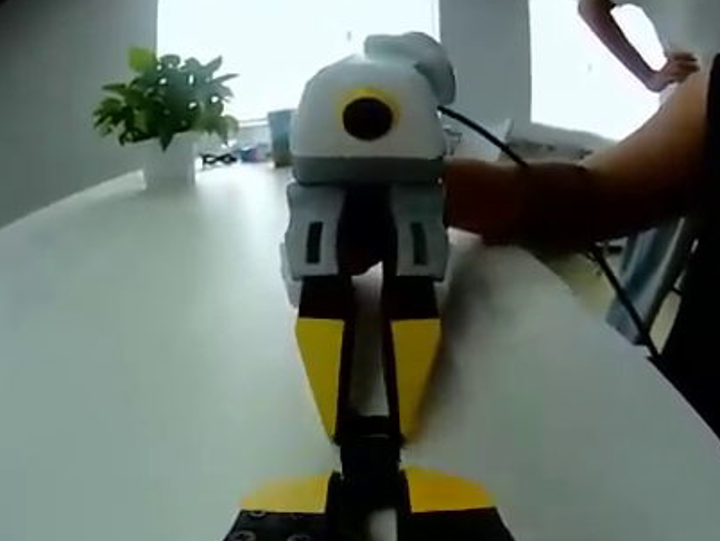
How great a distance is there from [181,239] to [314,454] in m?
0.342

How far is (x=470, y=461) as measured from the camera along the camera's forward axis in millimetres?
129

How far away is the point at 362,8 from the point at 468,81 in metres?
0.792

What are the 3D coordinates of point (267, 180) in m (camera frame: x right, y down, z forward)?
(-0.190, -0.189, 0.758)

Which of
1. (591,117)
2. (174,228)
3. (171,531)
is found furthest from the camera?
(591,117)

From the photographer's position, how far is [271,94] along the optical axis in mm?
2090

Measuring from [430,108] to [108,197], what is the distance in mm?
899

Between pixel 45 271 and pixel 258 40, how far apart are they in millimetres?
2151

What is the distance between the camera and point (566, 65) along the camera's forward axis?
6.542ft

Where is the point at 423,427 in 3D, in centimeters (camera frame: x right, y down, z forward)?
(2.7, 6.6, 14.9)

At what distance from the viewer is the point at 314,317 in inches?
6.12

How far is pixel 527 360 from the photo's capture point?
18.5cm

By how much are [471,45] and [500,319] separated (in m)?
2.308

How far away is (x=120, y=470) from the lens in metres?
0.119

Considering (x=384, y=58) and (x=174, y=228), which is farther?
(x=174, y=228)

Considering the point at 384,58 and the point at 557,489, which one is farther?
the point at 384,58

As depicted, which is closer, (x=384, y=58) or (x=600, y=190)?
(x=384, y=58)

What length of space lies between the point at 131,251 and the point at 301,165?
29.8cm

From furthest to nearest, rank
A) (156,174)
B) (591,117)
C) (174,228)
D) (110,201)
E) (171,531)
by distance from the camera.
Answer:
(591,117)
(156,174)
(110,201)
(174,228)
(171,531)

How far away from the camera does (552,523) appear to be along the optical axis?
0.319 ft

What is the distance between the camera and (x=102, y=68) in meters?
1.713

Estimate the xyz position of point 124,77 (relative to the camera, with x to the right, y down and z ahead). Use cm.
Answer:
(-143.5, -121.2, 178.3)

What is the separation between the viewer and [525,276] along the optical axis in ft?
0.936
